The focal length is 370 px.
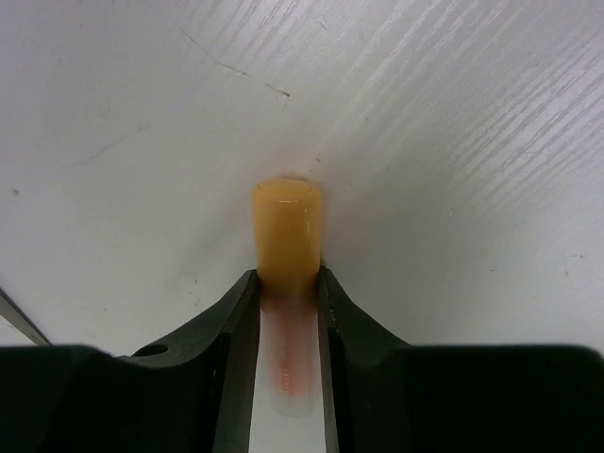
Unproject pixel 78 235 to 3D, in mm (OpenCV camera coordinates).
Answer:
(-98, 3, 161)

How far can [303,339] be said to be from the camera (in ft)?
0.484

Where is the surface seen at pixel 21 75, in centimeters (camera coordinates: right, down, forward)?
(-10.1, -5.5, 13.2)

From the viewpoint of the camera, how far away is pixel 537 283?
0.461ft

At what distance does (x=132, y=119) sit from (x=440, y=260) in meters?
0.125

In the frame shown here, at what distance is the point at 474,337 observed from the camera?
0.156 meters

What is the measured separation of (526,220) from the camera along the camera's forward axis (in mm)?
130

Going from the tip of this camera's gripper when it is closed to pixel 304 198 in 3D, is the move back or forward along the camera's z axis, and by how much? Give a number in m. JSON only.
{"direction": "back", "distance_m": 0.030}

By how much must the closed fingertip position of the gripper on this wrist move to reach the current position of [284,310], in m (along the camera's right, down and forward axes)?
(-0.002, 0.011, -0.010)

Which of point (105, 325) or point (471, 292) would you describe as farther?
point (105, 325)

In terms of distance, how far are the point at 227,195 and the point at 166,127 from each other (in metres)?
0.032

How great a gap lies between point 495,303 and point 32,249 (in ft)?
0.666

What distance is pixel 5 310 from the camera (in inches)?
7.45

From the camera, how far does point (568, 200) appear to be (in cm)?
12.5

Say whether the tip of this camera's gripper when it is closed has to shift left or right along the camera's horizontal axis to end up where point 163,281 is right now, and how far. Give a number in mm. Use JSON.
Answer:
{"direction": "left", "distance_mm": 57}

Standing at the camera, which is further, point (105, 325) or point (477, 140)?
point (105, 325)

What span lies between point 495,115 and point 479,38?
0.024 meters

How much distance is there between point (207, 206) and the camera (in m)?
0.146

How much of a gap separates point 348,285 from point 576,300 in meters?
0.087

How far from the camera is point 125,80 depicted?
0.127 metres

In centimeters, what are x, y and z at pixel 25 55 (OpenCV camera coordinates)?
(-9.7, -6.1, 12.8)

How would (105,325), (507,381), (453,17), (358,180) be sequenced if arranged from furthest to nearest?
(105,325)
(358,180)
(453,17)
(507,381)

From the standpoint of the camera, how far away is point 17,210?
0.160 m

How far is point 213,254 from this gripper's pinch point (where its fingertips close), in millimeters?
34

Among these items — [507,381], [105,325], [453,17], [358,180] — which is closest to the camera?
[507,381]

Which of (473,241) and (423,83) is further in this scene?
(473,241)

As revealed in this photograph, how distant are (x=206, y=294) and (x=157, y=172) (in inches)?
2.28
